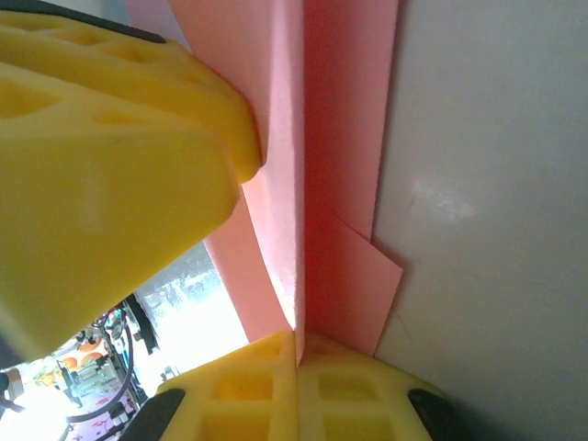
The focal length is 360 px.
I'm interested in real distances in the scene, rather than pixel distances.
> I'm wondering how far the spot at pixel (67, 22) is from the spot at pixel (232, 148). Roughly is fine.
It's about 5cm.
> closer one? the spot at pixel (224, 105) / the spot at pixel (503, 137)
Closer: the spot at pixel (503, 137)
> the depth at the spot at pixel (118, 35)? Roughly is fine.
Around 8cm.
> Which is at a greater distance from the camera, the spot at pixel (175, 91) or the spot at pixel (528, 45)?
The spot at pixel (175, 91) is the more distant one.
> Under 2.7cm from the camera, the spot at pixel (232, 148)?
No
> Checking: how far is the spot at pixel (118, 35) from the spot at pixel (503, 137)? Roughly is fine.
Best guess: 8cm.
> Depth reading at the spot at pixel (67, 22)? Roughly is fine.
Estimated at 8cm.
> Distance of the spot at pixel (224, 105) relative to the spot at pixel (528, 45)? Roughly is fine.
That's roughly 4cm.
